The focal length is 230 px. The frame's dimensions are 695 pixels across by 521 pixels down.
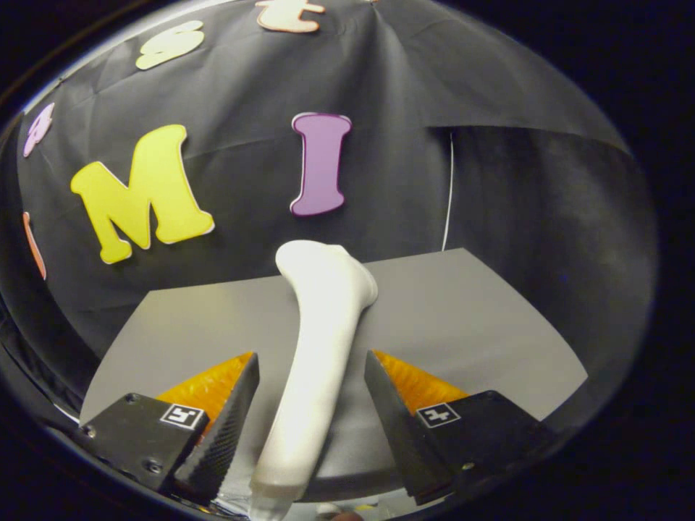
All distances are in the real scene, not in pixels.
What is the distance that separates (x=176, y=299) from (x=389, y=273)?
286 mm

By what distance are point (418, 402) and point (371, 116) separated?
616 mm

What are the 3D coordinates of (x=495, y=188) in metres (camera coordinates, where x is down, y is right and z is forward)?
(-0.178, 0.330, 0.408)

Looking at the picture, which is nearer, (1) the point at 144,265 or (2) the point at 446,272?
(2) the point at 446,272

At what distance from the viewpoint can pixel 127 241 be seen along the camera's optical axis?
36.7 cm

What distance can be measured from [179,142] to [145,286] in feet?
1.421

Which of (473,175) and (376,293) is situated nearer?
(376,293)

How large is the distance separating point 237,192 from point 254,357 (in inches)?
17.93

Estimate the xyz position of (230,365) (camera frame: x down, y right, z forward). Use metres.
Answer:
(0.070, -0.065, 0.108)

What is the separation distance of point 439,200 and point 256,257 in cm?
52.1

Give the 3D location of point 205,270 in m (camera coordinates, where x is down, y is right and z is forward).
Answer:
(0.029, -0.350, 0.502)

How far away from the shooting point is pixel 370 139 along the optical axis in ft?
1.657

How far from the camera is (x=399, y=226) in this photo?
650mm

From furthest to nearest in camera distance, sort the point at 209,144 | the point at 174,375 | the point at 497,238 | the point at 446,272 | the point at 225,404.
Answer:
the point at 497,238
the point at 209,144
the point at 446,272
the point at 174,375
the point at 225,404

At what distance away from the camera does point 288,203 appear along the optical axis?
1.744 feet

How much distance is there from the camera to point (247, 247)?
52.8cm

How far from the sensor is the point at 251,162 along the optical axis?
441mm

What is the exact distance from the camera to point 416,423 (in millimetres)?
63

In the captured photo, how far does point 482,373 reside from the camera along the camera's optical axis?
0.138m

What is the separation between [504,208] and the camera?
0.399m

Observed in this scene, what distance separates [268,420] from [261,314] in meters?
0.132

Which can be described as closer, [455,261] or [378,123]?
[455,261]

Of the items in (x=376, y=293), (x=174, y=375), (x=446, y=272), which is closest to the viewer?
(x=174, y=375)
